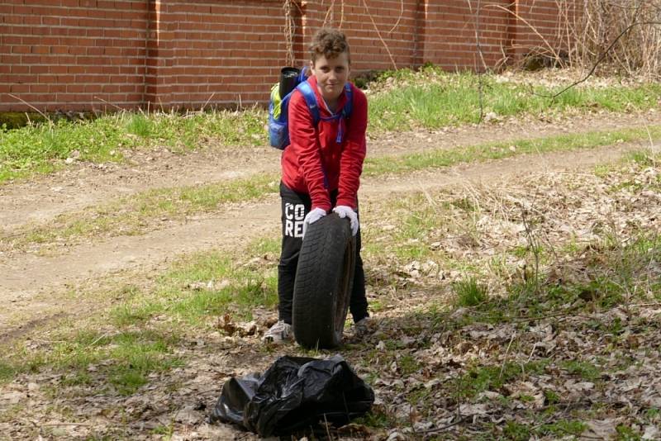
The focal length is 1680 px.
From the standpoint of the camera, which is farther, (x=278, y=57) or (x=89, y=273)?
(x=278, y=57)

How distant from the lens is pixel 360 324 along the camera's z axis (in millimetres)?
10401

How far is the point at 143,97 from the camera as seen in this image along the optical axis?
22.4 meters

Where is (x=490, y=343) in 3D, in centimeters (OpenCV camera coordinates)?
(89, 68, 929)

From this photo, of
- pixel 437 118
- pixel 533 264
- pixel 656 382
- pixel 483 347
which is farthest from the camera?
pixel 437 118

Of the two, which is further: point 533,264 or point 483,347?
point 533,264

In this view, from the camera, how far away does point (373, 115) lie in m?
23.9

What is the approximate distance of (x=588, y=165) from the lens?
18879 mm

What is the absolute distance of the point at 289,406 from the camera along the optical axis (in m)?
7.45

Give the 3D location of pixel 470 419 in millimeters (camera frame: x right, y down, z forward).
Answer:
(648, 923, 7760)

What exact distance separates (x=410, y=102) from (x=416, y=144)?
8.35ft

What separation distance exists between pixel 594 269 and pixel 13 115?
10740mm

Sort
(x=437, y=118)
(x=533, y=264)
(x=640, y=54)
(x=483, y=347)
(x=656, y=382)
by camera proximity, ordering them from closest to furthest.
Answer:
(x=656, y=382) → (x=483, y=347) → (x=533, y=264) → (x=437, y=118) → (x=640, y=54)

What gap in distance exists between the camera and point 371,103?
24743mm

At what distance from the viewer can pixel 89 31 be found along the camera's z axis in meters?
21.1

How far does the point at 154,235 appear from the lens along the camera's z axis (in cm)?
1483

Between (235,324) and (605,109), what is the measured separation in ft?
54.9

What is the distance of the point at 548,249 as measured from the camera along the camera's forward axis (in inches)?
484

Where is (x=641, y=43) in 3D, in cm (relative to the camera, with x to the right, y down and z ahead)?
(562, -320, 3028)

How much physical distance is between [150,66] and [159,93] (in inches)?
15.3

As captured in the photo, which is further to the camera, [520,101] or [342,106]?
[520,101]

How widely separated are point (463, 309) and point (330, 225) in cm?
169

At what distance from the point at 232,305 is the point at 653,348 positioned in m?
3.73
